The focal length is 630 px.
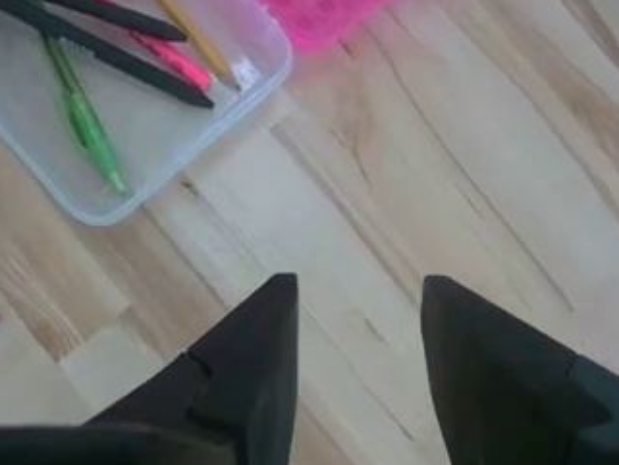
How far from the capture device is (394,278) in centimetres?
33.7

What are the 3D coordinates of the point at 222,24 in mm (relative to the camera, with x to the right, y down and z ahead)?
(-46, -110, 324)

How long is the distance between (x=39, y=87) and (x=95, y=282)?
102mm

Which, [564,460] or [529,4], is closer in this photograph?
[564,460]

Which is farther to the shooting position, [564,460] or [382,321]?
[382,321]

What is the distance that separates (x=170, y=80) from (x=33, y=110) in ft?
0.229

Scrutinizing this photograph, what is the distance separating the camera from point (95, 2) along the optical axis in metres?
0.304

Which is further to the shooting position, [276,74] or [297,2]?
[297,2]

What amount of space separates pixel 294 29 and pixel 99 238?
152 millimetres

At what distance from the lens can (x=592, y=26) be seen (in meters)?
0.379

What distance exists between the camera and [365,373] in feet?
1.075

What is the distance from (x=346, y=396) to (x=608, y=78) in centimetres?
24.6

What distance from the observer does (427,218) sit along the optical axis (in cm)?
34.4

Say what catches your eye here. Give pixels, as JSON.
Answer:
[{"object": "clear box", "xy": [128, 130]}]

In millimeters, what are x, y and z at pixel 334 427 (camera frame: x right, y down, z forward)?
(12, 97, 322)

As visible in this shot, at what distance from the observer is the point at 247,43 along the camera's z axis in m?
0.322

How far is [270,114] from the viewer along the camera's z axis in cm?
33.5

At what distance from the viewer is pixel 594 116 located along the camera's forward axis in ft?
1.218
